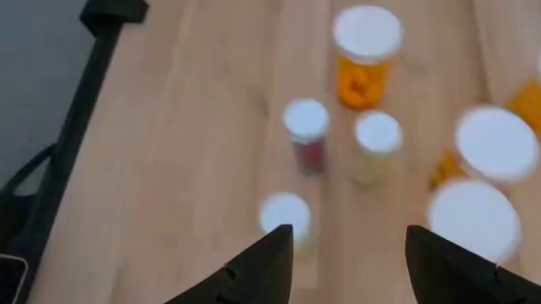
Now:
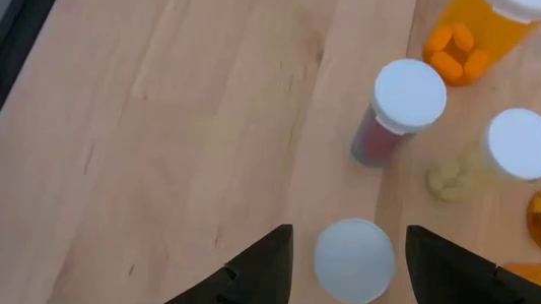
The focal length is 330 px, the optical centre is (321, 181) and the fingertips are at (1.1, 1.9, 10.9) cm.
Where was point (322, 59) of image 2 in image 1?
[268, 113]
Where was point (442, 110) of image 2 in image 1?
[323, 123]
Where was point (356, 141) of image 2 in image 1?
[297, 161]
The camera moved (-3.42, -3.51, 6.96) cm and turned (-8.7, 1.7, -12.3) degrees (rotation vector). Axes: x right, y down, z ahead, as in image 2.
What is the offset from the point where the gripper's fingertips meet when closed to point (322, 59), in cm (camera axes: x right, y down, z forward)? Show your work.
Same point in image 1: (268, 113)
Lens distortion: small
Corrected for the turn = (268, 113) rotated by (8.7, -1.7, 12.3) degrees = (277, 47)
Shift in x = 277 - 322 = -45 px
Pixels from centre = 277 - 321 = -44 px
Depth = (focal length * move right - pixels from centre * move ahead) / shift = (330 * (-3.42) - (-44) * 6.96) / (-45) = (-1128.6 - (-306.24)) / (-45) = -822.36 / (-45) = 18.3 cm
Right of the camera = (x - centre x) * depth / focal length = (322 - 321) * 18.3 / 330 = 0.1 cm
Down from the camera = (y - centre y) * depth / focal length = (59 - 181) * 18.3 / 330 = -6.8 cm
From the fingertips = (right, down, depth) - fingertips = (0.1, -6.8, 18.3) - (1.1, 1.9, 10.9) = (-1.0, -8.7, 7.4) cm
If I closed now, would that point be between the fingertips? no
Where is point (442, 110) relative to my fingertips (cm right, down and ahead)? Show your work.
Same point in image 1: (323, 123)
Lens distortion: small
Corrected for the turn = (323, 123) rotated by (8.7, -1.7, 12.3) degrees = (331, 71)
Shift in x = 331 - 442 = -111 px
Pixels from centre = 331 - 321 = 10 px
Depth = (focal length * move right - pixels from centre * move ahead) / shift = (330 * (-3.42) - 10 * 6.96) / (-111) = (-1128.6 - 69.6) / (-111) = -1198.2 / (-111) = 10.8 cm
Right of the camera = (x - centre x) * depth / focal length = (442 - 321) * 10.8 / 330 = 4.0 cm
Down from the camera = (y - centre y) * depth / focal length = (110 - 181) * 10.8 / 330 = -2.3 cm
From the fingertips = (right, down, depth) - fingertips = (4.0, -2.3, 10.8) - (1.1, 1.9, 10.9) = (2.9, -4.2, -0.1) cm
If I closed now, would that point be between the fingertips? no
